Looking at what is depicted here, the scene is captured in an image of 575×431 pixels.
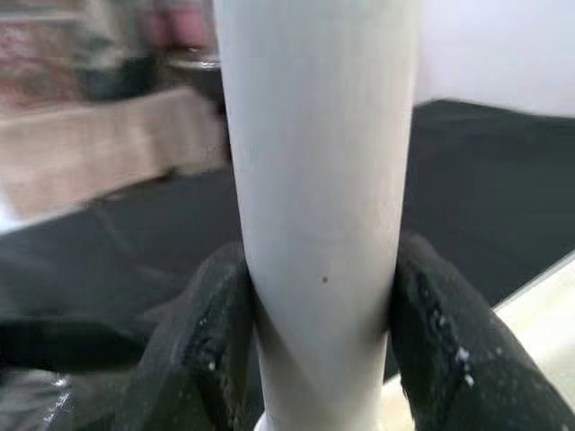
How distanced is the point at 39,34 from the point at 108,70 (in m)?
0.15

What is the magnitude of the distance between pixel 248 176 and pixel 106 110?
1.00m

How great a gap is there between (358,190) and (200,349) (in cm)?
3.8

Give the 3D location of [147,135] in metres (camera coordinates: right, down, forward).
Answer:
(-0.390, -0.212, 1.013)

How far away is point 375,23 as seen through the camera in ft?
0.18

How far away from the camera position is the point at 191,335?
0.06 m

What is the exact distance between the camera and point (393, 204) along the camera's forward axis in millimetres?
68

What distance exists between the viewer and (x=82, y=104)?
0.89 metres

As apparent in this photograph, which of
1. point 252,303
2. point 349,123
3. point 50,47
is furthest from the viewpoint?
point 50,47

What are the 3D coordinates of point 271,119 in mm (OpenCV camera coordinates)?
(-3, -15, 60)

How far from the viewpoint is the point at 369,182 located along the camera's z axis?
0.06 meters

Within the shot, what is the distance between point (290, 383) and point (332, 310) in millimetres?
25

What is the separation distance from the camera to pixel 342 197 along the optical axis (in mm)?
63

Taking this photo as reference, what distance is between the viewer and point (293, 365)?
0.264ft

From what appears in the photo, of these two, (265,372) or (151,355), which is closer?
(151,355)

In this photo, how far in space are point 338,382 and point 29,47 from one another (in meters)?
1.02

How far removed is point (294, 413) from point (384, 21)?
8.6 centimetres

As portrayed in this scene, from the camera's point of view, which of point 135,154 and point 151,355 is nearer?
point 151,355

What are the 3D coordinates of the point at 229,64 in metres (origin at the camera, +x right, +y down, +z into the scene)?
(-0.010, -0.025, 0.062)

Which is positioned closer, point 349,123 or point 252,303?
point 349,123

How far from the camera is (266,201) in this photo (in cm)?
6.6

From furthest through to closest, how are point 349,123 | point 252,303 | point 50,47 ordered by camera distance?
point 50,47 > point 252,303 > point 349,123

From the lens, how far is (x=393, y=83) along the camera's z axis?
5.9cm
